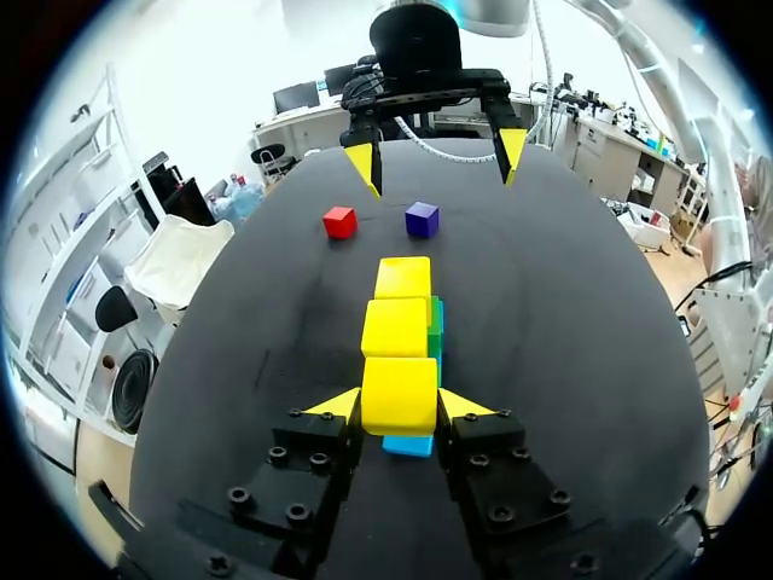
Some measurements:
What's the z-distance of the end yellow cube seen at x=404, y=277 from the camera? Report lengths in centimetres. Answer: 14.3
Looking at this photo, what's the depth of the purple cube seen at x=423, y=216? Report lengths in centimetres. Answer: 28.2
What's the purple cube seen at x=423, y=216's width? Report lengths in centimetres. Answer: 3.9
